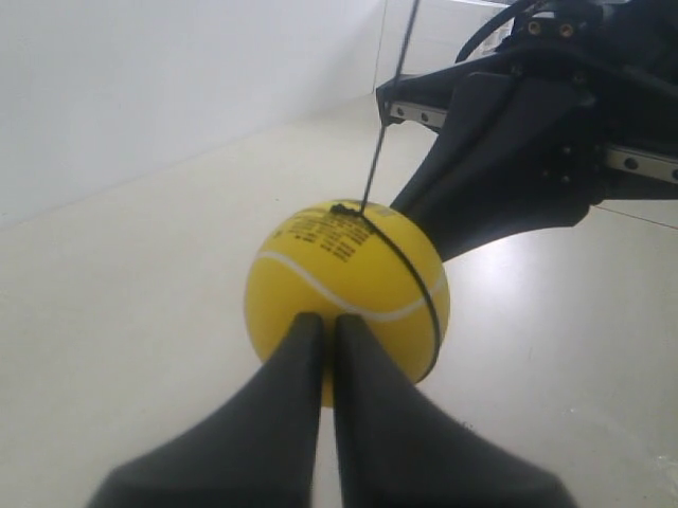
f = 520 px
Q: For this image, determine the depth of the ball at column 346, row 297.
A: Estimated at 0.126 metres.
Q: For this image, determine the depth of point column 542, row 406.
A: Estimated at 0.388 metres.
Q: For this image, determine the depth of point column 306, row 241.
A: Estimated at 0.135 metres.
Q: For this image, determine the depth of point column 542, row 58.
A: Estimated at 0.187 metres.
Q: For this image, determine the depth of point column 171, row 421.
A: Estimated at 0.336 metres.
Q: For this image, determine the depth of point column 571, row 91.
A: Estimated at 0.179 metres.
